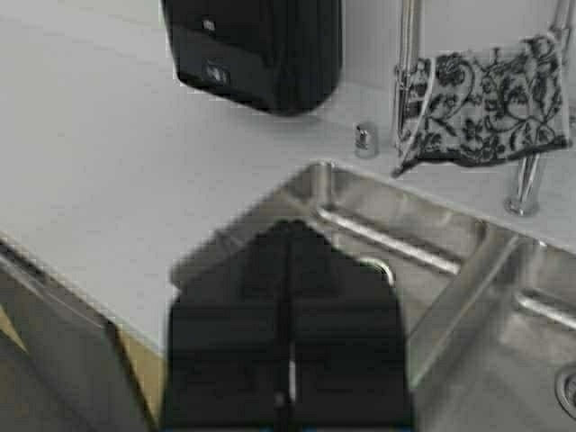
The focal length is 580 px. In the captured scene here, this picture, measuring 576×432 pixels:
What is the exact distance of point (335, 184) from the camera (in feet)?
3.283

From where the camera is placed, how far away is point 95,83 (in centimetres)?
128.5

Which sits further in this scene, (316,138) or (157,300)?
(316,138)

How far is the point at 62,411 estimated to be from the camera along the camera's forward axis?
4.854 ft

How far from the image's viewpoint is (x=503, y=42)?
0.813m

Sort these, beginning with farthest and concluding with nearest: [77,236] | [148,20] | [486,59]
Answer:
[148,20], [77,236], [486,59]

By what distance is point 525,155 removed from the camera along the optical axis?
2.461 feet

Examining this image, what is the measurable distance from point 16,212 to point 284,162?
0.445 metres

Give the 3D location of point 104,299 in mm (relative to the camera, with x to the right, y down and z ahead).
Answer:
(-281, 129, 776)

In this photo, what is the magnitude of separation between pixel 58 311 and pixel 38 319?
16.8 centimetres

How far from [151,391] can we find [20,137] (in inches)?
22.43

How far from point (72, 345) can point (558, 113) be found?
34.42 inches

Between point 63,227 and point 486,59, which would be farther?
point 63,227

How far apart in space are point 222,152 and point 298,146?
0.135 m

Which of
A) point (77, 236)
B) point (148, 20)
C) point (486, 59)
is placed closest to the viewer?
point (486, 59)

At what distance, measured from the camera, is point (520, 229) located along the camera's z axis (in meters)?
0.827

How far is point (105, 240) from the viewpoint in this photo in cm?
86.8

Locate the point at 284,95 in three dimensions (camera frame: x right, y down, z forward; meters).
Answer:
(-0.047, -0.169, 0.912)

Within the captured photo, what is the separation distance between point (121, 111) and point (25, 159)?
0.209m

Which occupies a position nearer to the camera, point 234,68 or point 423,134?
point 423,134

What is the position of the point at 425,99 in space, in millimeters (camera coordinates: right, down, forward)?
(123, -116, 648)

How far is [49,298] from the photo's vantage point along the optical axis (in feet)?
3.077

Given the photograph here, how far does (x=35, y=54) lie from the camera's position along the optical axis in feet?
4.732
